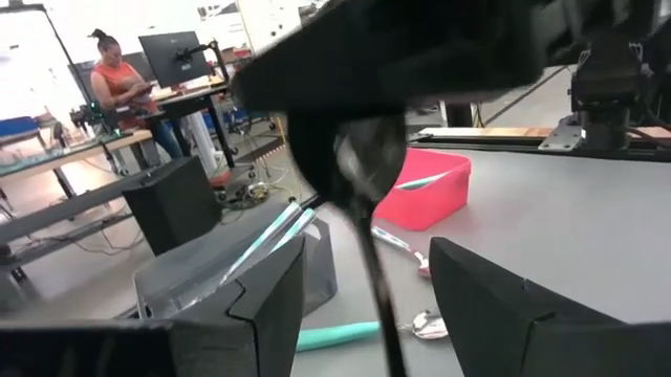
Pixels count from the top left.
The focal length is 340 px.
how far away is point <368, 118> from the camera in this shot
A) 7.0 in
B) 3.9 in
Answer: B)
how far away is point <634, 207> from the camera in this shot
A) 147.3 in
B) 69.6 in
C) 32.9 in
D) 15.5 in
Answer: D)
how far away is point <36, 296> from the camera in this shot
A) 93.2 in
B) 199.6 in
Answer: A)
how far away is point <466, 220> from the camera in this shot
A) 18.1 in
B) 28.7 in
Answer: A)
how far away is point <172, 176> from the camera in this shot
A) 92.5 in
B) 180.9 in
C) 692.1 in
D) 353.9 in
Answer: A)
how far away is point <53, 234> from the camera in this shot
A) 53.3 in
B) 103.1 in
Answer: B)
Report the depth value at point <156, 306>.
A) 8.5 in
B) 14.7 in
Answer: B)
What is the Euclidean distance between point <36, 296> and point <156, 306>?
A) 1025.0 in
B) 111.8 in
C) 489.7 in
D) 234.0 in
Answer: B)
